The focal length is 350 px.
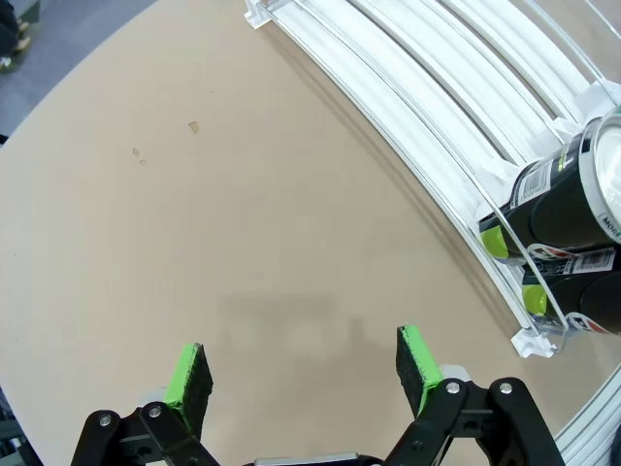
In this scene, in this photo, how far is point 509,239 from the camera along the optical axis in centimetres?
18.6

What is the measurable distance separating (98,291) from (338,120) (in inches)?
9.83

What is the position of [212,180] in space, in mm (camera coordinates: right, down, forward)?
(-76, -45, 269)

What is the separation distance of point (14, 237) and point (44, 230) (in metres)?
0.06

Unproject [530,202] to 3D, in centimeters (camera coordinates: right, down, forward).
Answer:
(11.1, -1.7, 15.1)

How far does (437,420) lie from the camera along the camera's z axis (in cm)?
8.2

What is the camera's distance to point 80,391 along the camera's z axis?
0.26 meters

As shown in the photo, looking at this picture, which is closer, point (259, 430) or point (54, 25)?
point (259, 430)

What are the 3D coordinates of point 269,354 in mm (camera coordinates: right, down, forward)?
(-29, 87, 248)

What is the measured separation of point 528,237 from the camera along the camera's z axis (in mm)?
162

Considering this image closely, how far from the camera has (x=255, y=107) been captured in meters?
0.27

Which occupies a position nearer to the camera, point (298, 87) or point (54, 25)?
point (298, 87)

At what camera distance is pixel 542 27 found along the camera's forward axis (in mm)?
261

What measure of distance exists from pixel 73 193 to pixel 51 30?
1691 millimetres

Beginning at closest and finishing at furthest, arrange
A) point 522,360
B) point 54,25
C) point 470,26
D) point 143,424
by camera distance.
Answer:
point 143,424 < point 522,360 < point 470,26 < point 54,25

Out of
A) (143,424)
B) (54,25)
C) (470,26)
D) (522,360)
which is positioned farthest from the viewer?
(54,25)

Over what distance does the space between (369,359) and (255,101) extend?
0.725 ft

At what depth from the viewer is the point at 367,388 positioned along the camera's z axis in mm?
237

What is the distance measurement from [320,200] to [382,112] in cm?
8.5

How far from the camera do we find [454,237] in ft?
0.81

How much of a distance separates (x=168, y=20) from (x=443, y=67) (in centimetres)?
27.9

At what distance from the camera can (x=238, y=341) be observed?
0.25 metres

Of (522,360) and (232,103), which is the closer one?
(522,360)
